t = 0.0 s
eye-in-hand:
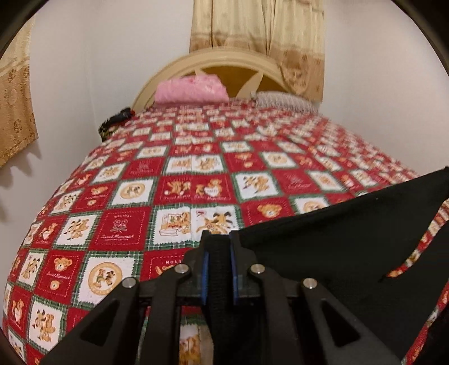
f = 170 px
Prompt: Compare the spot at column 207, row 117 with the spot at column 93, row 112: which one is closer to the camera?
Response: Checking the spot at column 207, row 117 against the spot at column 93, row 112, the one with less depth is the spot at column 207, row 117.

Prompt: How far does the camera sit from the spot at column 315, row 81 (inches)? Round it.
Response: The distance from the camera to the spot at column 315, row 81 comes out to 55 inches.

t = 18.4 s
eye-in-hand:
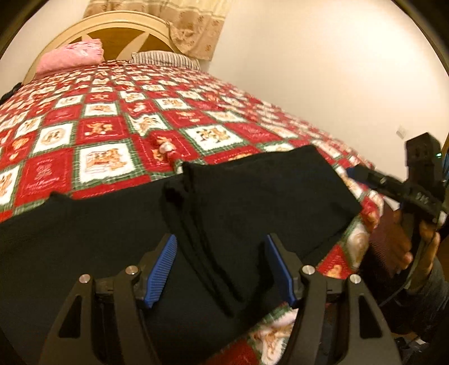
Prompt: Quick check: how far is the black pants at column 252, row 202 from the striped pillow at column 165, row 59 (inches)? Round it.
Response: The 3D distance between the black pants at column 252, row 202 and the striped pillow at column 165, row 59 comes to 60 inches.

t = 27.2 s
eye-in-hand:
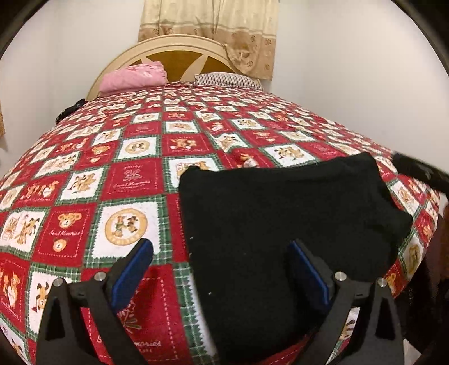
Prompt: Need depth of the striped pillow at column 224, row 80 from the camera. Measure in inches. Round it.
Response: Seen from the camera, the striped pillow at column 224, row 80 lies at a depth of 50 inches.

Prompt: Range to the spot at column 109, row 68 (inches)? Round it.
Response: Looking through the camera, the spot at column 109, row 68 is about 42 inches away.

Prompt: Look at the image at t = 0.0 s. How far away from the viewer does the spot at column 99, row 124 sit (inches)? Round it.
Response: Along the camera's viewing axis, the spot at column 99, row 124 is 53 inches out.

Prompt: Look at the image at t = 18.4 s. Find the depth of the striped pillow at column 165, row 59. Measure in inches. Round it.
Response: The striped pillow at column 165, row 59 is at a depth of 41 inches.

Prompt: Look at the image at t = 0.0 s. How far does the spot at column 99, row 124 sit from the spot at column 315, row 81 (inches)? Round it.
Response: Taking depth into account, the spot at column 315, row 81 and the spot at column 99, row 124 are 93 inches apart.

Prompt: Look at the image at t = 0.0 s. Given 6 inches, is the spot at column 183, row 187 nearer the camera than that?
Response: No.

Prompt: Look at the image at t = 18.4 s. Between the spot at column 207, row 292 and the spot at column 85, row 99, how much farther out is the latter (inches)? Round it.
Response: The depth of the spot at column 85, row 99 exceeds that of the spot at column 207, row 292 by 7 inches.

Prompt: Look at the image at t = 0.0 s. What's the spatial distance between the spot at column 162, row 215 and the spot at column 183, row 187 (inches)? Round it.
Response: Measured point to point, the spot at column 162, row 215 and the spot at column 183, row 187 are 3 inches apart.

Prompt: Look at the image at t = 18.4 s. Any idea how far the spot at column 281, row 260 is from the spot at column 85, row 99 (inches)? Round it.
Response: The distance of the spot at column 281, row 260 from the spot at column 85, row 99 is about 19 inches.

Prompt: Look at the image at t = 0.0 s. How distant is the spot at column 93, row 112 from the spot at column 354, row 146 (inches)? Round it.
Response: Straight-line distance, the spot at column 354, row 146 to the spot at column 93, row 112: 85 inches.

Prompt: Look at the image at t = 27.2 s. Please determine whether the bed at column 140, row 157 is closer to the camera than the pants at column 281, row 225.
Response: No.

